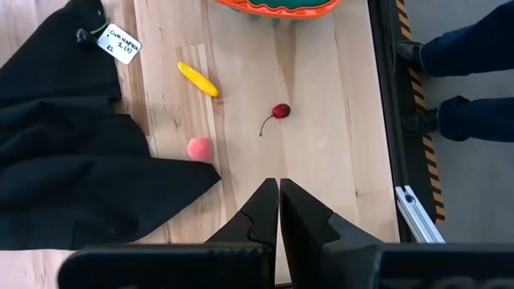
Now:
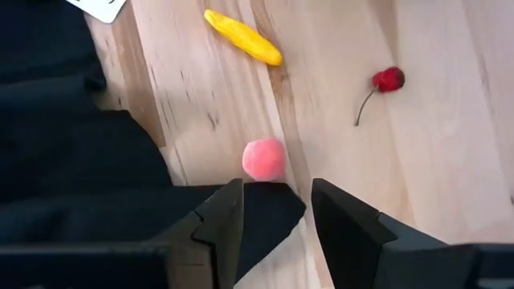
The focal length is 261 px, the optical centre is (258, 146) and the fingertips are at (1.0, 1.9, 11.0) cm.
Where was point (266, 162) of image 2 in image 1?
[200, 151]
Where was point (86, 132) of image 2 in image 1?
[107, 123]
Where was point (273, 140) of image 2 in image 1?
[206, 139]
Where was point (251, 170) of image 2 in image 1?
[191, 154]
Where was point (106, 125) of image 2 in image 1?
[118, 121]
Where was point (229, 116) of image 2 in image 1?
[186, 122]
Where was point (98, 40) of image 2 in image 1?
[120, 73]
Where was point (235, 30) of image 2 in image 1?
[194, 75]
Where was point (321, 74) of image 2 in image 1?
[243, 103]
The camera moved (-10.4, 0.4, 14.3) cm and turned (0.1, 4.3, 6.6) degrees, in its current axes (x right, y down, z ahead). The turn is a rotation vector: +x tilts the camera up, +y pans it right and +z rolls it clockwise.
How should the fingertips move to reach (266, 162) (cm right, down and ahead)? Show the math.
In image 1: (200, 151)
Lens distortion: small
Without the rotation = (200, 151) rotated by (-0.1, -4.3, -6.6) degrees = (180, 159)
Parallax in x = 180 - 266 = -86 px
Pixels from centre = 180 - 258 = -78 px
Depth = (focal length · move right - pixels from centre · move ahead) / parallax = (261 · (-10.4) - (-78) · 14.3) / (-86) = (-2714.4 - (-1115.4)) / (-86) = -1599 / (-86) = 18.6 cm
Right of the camera = (x - centre x) · depth / focal length = (266 - 258) · 18.6 / 261 = 0.6 cm
Down from the camera = (y - centre y) · depth / focal length = (162 - 146) · 18.6 / 261 = 1.1 cm
Offset = (right, down, depth) - fingertips = (0.6, 1.1, 18.6) - (1.0, 1.9, 11.0) = (-0.4, -0.8, 7.6) cm
Would closing now pinch that exact spot? no
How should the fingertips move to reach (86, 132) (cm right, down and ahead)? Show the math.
In image 1: (107, 123)
Lens distortion: small, but the shift is too small to rely on once the turn is undone
Depth by eye ≈ 17.7 cm
Right of the camera = (x - centre x) · depth / focal length = (86 - 258) · 17.7 / 261 = -11.7 cm
Down from the camera = (y - centre y) · depth / focal length = (132 - 146) · 17.7 / 261 = -0.9 cm
Offset = (right, down, depth) - fingertips = (-11.7, -0.9, 17.7) - (1.0, 1.9, 11.0) = (-12.7, -2.8, 6.7) cm
Would closing now pinch that exact spot? no
